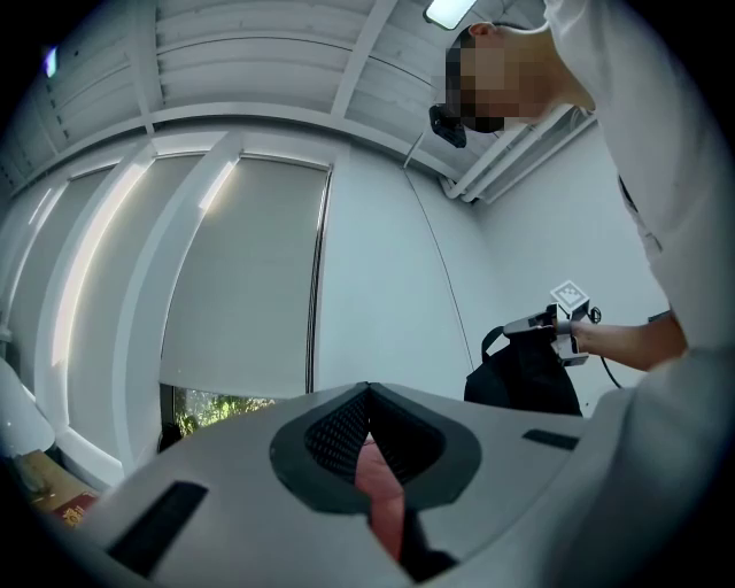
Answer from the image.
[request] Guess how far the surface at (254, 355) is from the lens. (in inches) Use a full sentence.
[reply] The surface at (254, 355) sits 26.8 inches from the camera.
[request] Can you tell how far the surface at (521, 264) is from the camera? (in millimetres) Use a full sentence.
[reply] The surface at (521, 264) appears at a camera distance of 1167 millimetres.
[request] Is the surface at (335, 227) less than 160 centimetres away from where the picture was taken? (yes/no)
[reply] yes
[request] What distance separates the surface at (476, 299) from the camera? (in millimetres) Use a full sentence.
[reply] In this image, the depth of the surface at (476, 299) is roughly 1065 millimetres.
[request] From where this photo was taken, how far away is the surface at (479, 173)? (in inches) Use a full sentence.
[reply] Along the camera's viewing axis, the surface at (479, 173) is 45.7 inches out.
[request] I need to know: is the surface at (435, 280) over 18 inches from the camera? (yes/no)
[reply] yes
